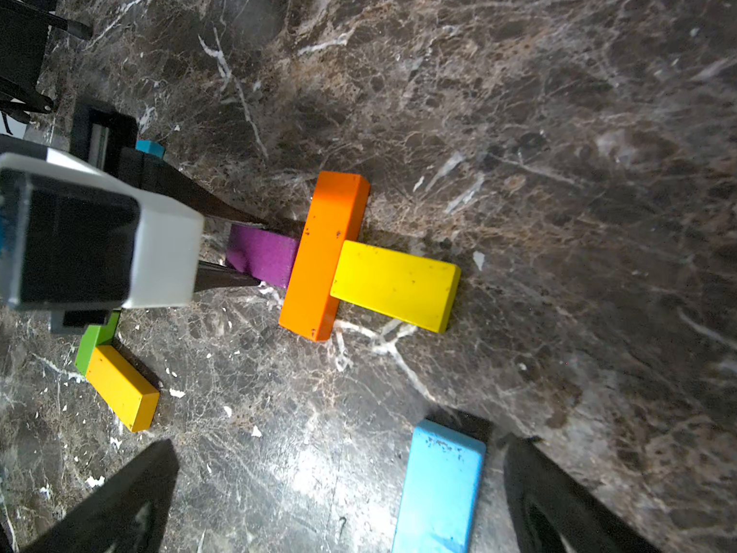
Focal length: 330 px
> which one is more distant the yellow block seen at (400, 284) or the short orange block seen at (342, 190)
The short orange block is further away.
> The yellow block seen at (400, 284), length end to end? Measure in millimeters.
That's around 61 mm.
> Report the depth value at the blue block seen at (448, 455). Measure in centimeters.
It's about 13.6 cm away.
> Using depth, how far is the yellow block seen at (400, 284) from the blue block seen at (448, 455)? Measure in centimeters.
Around 7.1 cm.
